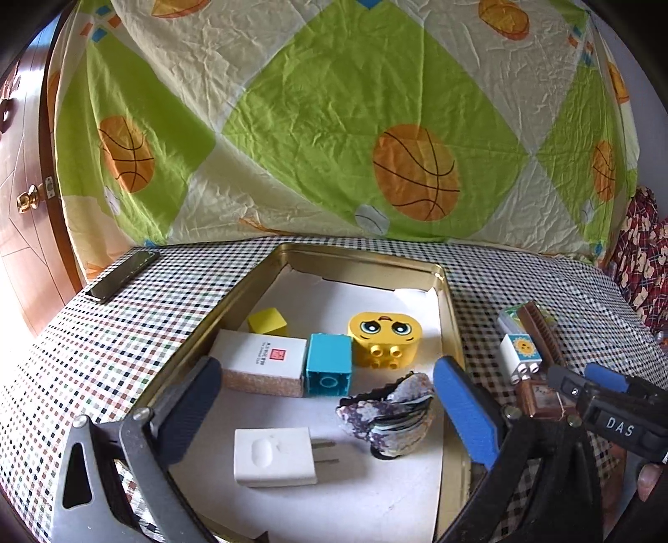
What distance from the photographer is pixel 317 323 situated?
0.253 m

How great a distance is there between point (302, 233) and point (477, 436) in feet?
1.370

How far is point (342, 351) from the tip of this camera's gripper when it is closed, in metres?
0.055

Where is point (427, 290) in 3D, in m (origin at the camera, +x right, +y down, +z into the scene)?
(0.118, 0.006, 0.283)

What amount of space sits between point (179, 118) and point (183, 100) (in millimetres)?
33

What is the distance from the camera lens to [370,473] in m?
0.128

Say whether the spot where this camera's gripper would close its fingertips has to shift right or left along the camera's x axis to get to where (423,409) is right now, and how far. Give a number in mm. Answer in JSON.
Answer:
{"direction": "right", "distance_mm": 60}

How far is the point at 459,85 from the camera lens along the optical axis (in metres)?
0.262

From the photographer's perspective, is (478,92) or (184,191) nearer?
(478,92)

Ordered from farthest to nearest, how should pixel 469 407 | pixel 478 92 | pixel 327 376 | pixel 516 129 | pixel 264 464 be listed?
pixel 516 129 → pixel 478 92 → pixel 327 376 → pixel 264 464 → pixel 469 407

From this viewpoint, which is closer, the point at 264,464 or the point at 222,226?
the point at 264,464

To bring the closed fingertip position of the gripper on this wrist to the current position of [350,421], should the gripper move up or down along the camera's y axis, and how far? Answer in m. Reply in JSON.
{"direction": "down", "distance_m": 0.048}

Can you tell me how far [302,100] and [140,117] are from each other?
0.939 ft

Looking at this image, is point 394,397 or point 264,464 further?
point 394,397

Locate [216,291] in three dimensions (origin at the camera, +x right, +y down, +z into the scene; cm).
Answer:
(-14.2, 0.8, 31.0)

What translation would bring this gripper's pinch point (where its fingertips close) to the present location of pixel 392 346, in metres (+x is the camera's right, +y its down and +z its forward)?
(0.051, 0.012, 0.059)

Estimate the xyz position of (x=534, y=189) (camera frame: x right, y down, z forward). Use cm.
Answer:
(40.0, -18.6, 34.2)

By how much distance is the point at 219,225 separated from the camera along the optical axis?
1.356 ft

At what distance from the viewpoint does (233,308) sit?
22.5cm

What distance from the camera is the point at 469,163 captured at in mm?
333

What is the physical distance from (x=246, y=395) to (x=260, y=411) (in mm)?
19

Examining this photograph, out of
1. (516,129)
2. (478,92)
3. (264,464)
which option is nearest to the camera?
(264,464)

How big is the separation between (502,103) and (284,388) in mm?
508

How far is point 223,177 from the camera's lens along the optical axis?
37.2 centimetres

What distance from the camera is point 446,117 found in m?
0.295

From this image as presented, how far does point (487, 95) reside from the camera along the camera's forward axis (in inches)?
10.36

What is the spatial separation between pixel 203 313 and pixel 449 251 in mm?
402
